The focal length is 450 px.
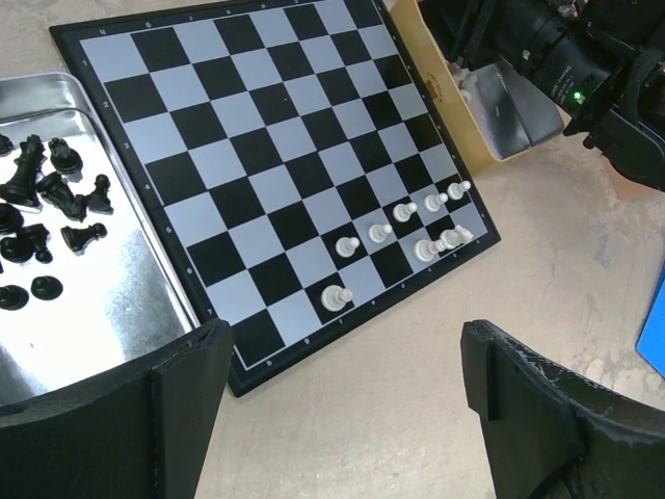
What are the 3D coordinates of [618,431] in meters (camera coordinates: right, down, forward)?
(0.039, 0.025, 0.057)

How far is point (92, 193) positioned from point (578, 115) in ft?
1.174

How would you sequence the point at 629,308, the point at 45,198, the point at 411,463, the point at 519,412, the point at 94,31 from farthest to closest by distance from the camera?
1. the point at 629,308
2. the point at 411,463
3. the point at 94,31
4. the point at 45,198
5. the point at 519,412

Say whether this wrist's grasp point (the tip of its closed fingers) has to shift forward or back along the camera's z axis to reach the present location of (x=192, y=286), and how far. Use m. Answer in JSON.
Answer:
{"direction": "forward", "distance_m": 0.169}

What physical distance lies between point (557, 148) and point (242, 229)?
0.385 meters

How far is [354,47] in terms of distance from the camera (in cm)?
40.7

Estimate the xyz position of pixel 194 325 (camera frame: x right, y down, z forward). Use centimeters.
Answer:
(-9.3, 5.2, 31.3)

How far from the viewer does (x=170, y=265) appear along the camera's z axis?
0.315m

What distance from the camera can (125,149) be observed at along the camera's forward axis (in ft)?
1.051

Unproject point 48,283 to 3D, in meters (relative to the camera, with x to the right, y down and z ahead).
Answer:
(-0.176, 0.021, 0.294)

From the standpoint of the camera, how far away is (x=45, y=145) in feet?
1.028

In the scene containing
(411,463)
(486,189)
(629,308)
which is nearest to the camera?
(411,463)

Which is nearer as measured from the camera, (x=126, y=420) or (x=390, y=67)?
(x=126, y=420)

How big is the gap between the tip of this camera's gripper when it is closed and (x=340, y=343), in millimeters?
220

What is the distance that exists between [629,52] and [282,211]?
271 millimetres

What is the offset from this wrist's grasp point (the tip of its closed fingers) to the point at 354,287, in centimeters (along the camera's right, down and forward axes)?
(1.2, 0.4, 21.1)

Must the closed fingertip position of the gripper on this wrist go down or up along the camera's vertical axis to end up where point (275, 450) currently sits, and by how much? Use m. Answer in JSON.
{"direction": "down", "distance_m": 0.121}

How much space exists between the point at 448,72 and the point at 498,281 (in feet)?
0.673

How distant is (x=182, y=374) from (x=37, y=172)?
26.2 centimetres

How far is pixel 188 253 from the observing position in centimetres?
32.1

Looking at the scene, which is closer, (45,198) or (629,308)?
(45,198)

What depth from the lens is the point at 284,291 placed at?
0.338 m

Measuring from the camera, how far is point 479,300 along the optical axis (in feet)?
1.375

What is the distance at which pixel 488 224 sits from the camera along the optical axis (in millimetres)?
426

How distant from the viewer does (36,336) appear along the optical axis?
292 millimetres

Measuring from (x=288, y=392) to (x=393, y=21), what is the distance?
353 millimetres

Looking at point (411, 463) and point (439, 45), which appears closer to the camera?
point (411, 463)
